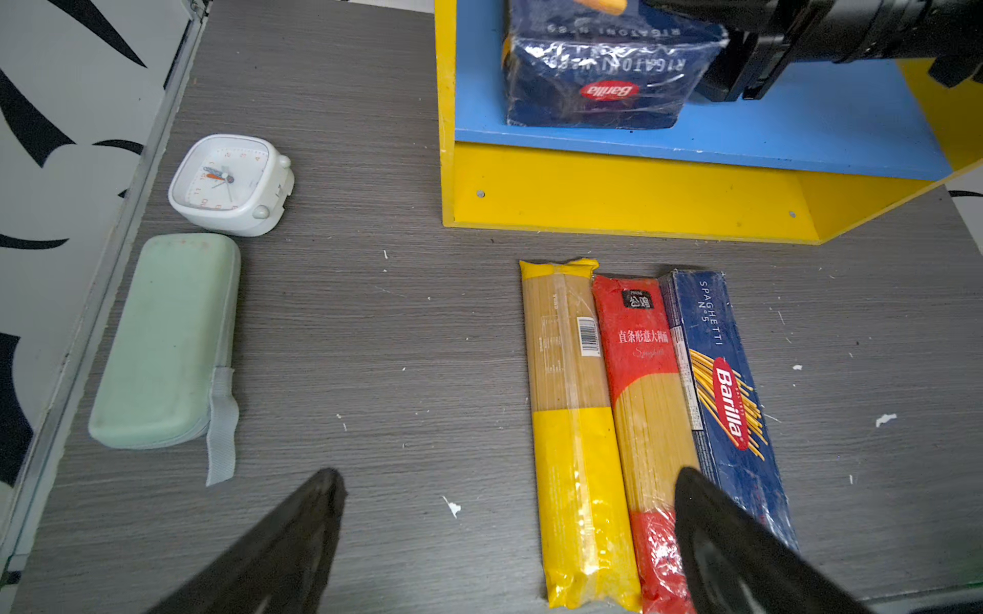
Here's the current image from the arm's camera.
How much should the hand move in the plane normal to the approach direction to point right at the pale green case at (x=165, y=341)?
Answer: Shift 27.4cm left and 7.1cm down.
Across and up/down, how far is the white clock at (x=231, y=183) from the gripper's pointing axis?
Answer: Shift 26.6cm left and 2.7cm up.
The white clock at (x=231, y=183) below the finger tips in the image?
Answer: No.
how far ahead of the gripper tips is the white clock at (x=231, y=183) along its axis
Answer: Approximately 29.1cm.
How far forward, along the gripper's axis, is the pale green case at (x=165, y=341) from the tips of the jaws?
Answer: Roughly 17.7cm ahead of the tips.
